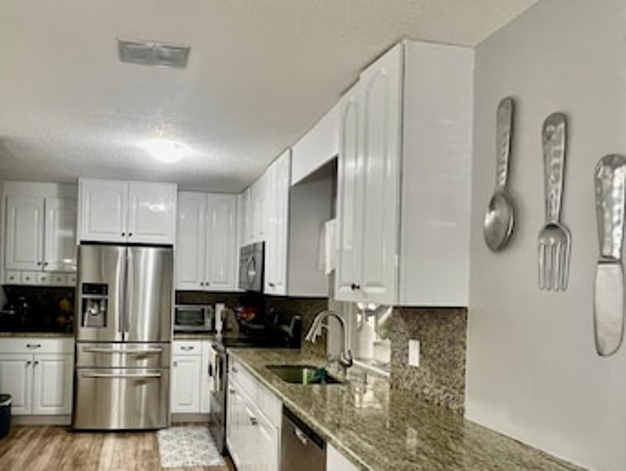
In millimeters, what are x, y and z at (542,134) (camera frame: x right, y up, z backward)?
(719, 315, -1864)

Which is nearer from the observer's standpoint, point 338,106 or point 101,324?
point 338,106

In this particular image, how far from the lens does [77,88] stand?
2.48 metres

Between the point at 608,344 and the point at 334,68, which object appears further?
the point at 334,68

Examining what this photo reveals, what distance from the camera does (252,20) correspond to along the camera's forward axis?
1956 millimetres

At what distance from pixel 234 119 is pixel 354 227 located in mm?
1104

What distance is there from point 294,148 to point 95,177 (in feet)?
6.80

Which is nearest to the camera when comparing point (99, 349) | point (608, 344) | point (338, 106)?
point (608, 344)

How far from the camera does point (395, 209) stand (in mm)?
2126

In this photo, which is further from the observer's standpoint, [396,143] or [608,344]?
[396,143]

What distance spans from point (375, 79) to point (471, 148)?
50 centimetres

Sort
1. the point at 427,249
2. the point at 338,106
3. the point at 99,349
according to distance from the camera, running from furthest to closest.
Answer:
1. the point at 99,349
2. the point at 338,106
3. the point at 427,249

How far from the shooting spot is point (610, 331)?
1526 mm

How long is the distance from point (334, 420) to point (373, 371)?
3.41ft

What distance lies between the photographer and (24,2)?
172 cm

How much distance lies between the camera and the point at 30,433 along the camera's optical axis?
4044 mm

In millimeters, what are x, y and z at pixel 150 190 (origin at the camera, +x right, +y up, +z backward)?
(-1578, 423, -4730)

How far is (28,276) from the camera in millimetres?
4631

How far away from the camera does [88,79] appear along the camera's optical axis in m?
2.38

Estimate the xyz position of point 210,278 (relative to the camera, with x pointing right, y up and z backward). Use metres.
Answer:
(-1.09, -0.45, -5.16)

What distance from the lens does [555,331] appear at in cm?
173

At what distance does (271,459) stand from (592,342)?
1.58 metres

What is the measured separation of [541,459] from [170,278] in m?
3.59
